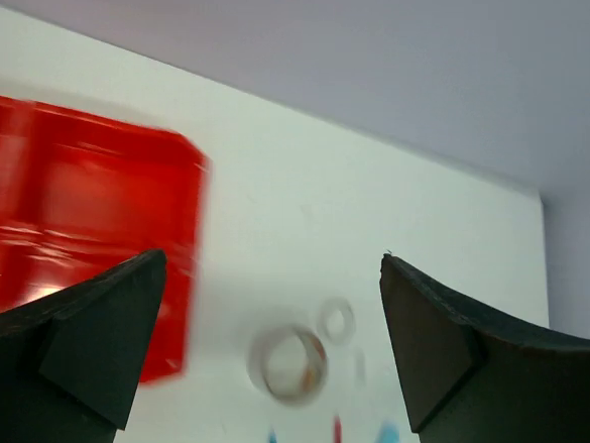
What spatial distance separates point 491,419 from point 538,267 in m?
0.809

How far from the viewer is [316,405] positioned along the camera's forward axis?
0.499 meters

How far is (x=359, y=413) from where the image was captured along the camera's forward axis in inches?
20.71

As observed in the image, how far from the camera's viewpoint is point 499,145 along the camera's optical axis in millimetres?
619

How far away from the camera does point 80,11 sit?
41.8cm

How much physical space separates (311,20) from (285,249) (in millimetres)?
270

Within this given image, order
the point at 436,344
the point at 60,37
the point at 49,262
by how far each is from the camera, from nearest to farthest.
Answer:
the point at 436,344
the point at 49,262
the point at 60,37

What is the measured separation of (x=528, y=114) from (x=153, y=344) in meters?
0.549

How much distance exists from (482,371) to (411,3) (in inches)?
15.31

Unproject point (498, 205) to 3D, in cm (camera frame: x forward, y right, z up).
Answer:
(73.5, 37.6, 3.0)

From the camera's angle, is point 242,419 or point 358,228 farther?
point 358,228

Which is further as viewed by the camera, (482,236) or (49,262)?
(482,236)

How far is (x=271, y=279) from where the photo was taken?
50.2 centimetres

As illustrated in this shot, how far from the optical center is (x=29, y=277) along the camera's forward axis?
349 millimetres

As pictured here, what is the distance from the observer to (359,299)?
557 mm

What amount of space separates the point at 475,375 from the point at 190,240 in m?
0.379

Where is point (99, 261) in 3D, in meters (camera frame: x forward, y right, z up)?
(0.351, -0.176, -0.036)

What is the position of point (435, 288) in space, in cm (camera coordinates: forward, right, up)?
(10.6, 3.7, -1.8)

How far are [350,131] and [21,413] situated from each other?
576mm

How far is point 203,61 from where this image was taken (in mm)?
480

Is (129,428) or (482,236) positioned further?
(482,236)

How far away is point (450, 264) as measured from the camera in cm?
65.1

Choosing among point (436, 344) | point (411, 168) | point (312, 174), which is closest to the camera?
point (436, 344)
